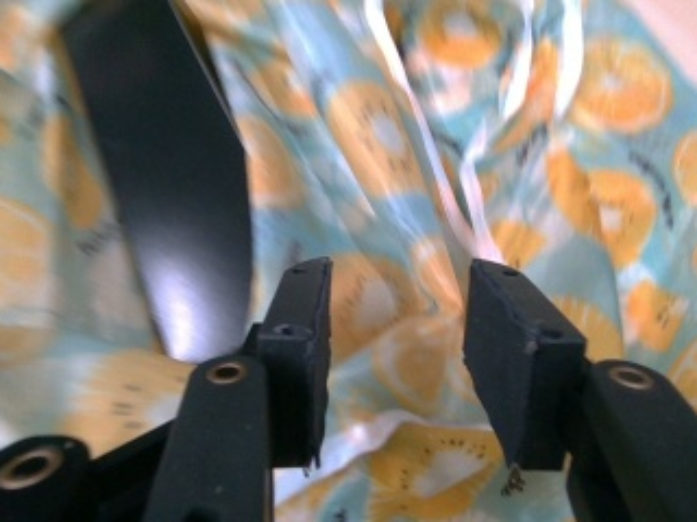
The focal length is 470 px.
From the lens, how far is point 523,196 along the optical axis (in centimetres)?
20.0

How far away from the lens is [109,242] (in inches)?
8.23

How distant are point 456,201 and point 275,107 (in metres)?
0.091

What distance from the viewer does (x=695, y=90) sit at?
8.23 inches

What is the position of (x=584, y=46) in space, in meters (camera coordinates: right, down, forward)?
(0.107, -0.098, 0.213)

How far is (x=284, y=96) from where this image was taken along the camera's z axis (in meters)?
0.213

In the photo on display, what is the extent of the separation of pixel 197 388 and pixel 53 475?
0.060 feet

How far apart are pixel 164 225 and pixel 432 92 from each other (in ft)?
0.443

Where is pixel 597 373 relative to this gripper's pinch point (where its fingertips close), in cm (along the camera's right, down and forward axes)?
(2.5, 0.7, -4.7)

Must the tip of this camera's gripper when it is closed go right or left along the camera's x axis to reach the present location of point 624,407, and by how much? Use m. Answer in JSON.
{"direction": "right", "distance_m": 0.025}

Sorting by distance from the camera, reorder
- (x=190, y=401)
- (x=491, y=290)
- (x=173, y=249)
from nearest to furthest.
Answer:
(x=190, y=401) < (x=491, y=290) < (x=173, y=249)

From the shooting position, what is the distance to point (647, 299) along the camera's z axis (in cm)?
18.3

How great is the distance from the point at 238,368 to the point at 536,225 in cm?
16.0

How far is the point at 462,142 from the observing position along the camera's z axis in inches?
8.30

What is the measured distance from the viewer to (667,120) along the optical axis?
204mm

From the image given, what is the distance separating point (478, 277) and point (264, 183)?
5.11 inches

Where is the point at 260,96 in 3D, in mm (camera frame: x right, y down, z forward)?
(-40, -74, 213)

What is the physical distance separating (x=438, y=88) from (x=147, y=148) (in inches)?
5.37

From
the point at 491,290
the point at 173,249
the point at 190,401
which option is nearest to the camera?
the point at 190,401

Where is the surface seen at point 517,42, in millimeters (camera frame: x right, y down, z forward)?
(78, -101, 217)

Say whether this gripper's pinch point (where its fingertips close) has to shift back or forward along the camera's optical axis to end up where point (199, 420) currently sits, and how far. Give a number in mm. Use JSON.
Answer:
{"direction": "back", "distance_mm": 54}

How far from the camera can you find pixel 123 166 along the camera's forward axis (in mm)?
213

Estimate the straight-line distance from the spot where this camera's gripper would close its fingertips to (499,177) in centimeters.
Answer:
11.5

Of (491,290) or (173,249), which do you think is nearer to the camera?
(491,290)

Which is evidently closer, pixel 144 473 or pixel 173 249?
pixel 144 473

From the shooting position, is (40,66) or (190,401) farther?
(40,66)

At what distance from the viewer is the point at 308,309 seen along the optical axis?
0.079 meters
